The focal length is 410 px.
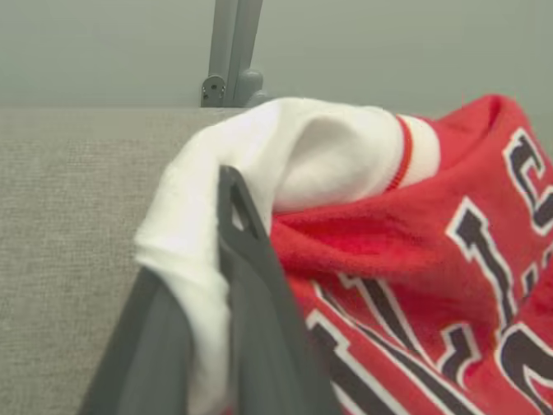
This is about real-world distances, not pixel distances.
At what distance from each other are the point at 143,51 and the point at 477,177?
0.507m

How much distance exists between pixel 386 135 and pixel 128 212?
0.445 feet

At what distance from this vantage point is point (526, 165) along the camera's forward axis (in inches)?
5.32

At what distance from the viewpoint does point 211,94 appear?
0.602m

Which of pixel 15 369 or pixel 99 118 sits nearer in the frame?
pixel 15 369

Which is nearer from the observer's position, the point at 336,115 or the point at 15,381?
the point at 336,115

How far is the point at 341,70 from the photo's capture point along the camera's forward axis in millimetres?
651

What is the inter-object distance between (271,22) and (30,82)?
357mm

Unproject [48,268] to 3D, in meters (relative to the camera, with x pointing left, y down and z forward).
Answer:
(0.098, 0.027, 0.162)

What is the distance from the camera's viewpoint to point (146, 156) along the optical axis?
23.5 cm

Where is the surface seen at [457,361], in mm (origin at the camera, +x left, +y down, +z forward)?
(-53, 45, 137)

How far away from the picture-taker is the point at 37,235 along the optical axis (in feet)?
0.565

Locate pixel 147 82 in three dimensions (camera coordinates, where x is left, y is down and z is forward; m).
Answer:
(0.187, -0.183, 0.555)

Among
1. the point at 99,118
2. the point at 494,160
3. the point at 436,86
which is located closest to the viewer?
the point at 494,160

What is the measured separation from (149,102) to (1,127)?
0.369 meters

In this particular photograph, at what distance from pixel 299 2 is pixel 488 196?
513 mm

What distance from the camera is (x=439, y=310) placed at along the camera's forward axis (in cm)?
12.4

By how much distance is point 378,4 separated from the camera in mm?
583

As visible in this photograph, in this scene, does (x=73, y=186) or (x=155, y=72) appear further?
(x=155, y=72)

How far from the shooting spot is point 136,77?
21.37 inches

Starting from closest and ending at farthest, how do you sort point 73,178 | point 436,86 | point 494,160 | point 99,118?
point 494,160, point 73,178, point 99,118, point 436,86

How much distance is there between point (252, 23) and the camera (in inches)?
21.43
